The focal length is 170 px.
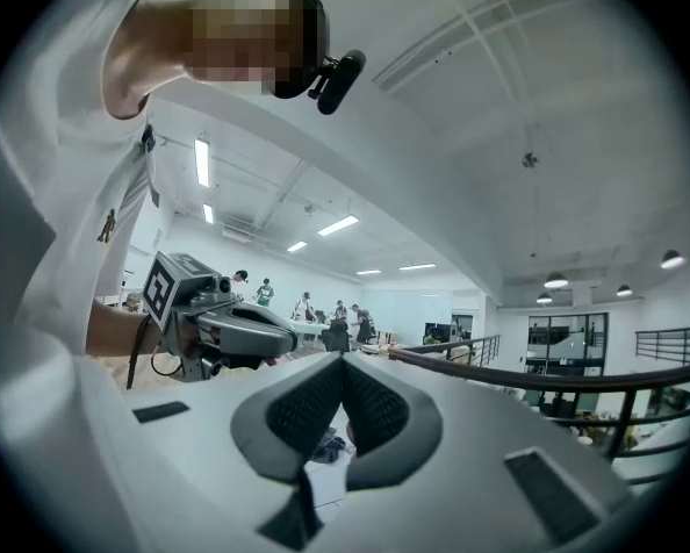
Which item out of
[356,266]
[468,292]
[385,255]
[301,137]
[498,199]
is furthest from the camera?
[356,266]

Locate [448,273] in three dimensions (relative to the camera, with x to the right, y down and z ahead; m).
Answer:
(3.189, -0.064, 4.950)

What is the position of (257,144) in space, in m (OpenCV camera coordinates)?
(-1.346, -2.011, 2.109)

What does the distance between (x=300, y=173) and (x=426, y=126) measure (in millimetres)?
2087

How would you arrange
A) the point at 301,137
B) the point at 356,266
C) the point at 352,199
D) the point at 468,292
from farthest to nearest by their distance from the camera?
the point at 356,266 → the point at 468,292 → the point at 352,199 → the point at 301,137

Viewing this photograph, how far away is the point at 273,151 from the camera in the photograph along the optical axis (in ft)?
7.433

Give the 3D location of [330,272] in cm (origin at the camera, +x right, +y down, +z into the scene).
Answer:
(-54.0, -14.9, 648.2)

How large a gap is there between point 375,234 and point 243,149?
3.818 metres

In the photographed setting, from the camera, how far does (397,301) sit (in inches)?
240.02

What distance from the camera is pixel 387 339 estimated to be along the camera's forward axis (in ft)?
19.076

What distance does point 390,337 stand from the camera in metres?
5.807

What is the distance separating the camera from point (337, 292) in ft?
21.661

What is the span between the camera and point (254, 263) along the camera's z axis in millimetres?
5231

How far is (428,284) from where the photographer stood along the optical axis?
540.9 centimetres

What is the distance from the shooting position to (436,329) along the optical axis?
3067mm

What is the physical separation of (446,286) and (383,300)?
7.780ft

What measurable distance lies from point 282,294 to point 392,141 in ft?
17.164

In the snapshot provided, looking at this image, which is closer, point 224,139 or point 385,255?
point 224,139

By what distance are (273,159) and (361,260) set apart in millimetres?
4906

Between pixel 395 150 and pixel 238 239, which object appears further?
pixel 238 239

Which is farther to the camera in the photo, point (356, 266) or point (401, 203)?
point (356, 266)

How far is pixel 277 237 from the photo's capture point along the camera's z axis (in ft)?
18.457

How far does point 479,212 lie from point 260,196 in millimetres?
4557
